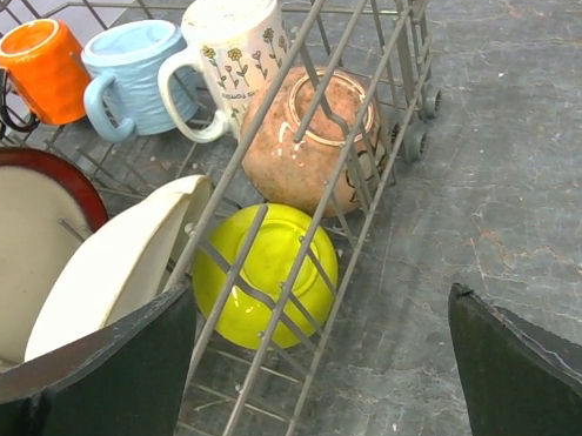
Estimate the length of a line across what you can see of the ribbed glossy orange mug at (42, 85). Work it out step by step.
Actual size ~ 11.0 cm
Endpoints: (29, 22), (50, 123)
Apparent size = sqrt((50 - 29)**2 + (123 - 22)**2) = 103 px
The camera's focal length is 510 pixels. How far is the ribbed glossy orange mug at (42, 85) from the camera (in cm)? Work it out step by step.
Distance from the camera = focal length * actual size / apparent size = 510 * 11.0 / 103 = 54.5 cm
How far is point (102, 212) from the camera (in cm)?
43.9
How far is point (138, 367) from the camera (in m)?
0.103
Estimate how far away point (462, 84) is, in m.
0.523
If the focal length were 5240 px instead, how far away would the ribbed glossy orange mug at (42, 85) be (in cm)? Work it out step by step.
Distance from the camera = focal length * actual size / apparent size = 5240 * 11.0 / 103 = 559.6 cm
